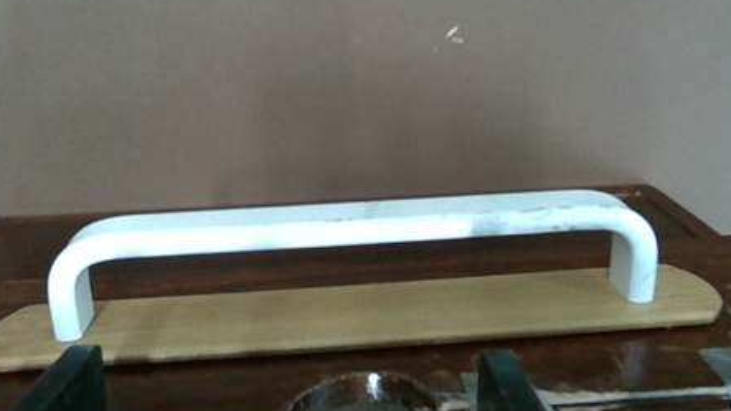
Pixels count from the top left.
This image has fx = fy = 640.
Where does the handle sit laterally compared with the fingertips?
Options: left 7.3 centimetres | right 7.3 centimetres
right 7.3 centimetres
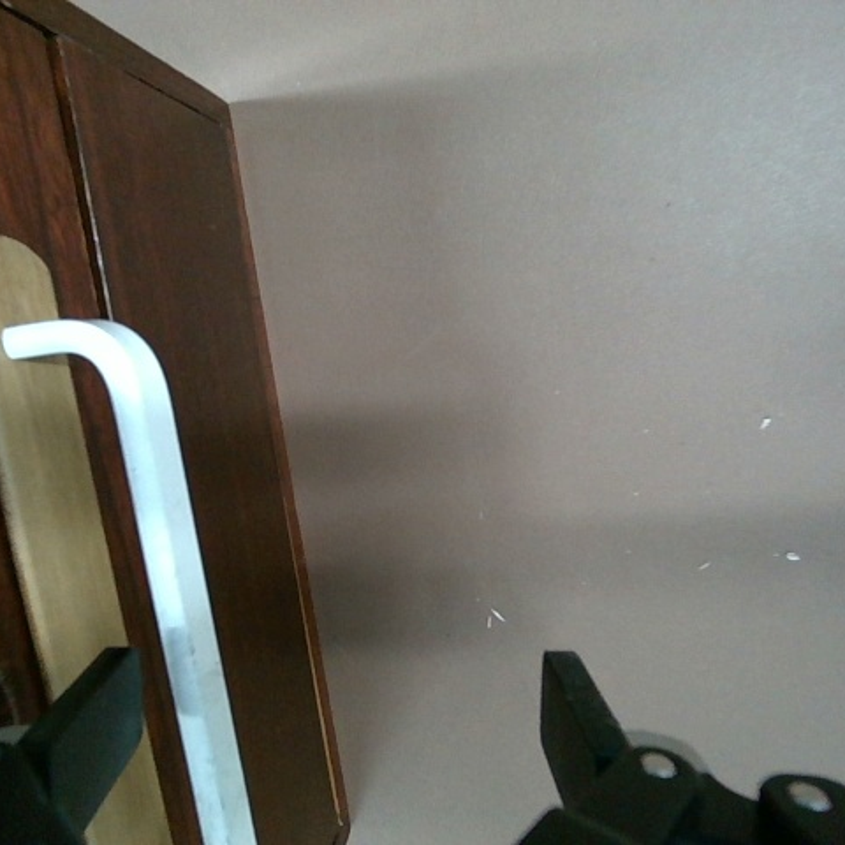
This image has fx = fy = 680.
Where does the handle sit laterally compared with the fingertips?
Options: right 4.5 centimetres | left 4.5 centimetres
left 4.5 centimetres
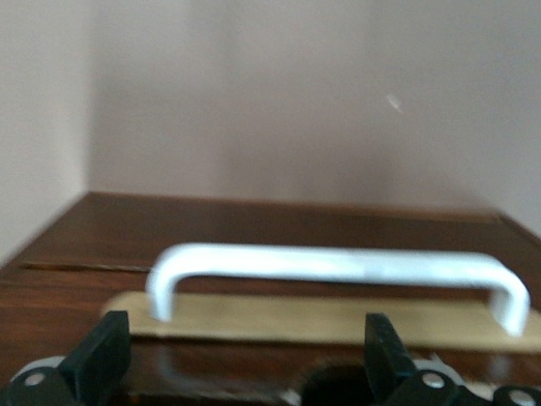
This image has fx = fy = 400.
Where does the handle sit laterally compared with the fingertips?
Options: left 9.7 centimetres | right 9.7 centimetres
right 9.7 centimetres
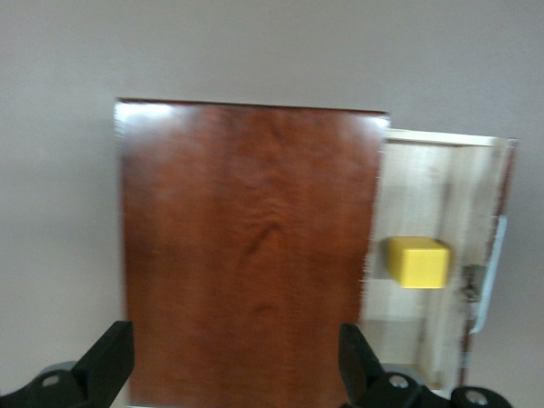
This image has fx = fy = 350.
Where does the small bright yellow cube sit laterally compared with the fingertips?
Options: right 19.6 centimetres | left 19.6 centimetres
right 19.6 centimetres
